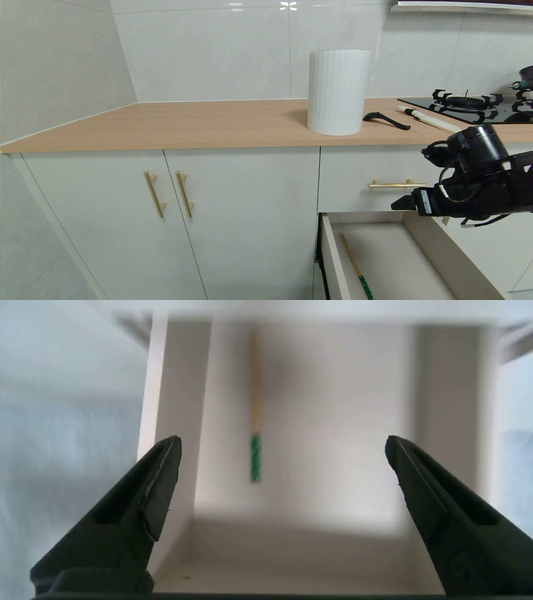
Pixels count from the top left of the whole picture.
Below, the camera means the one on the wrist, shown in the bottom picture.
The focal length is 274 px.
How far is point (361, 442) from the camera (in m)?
0.408
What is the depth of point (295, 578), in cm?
38.3
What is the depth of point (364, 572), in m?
0.388
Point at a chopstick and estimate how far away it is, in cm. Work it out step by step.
Location: (255, 408)
Edges: (255, 329), (257, 482)
Size in the image = √((257 - 255)² + (482 - 329)²) = 153 px
True size ≈ 23.9 cm
Distance from the camera = focal length × true size / size in the image = 274 × 23.9 / 153 = 42.8 cm
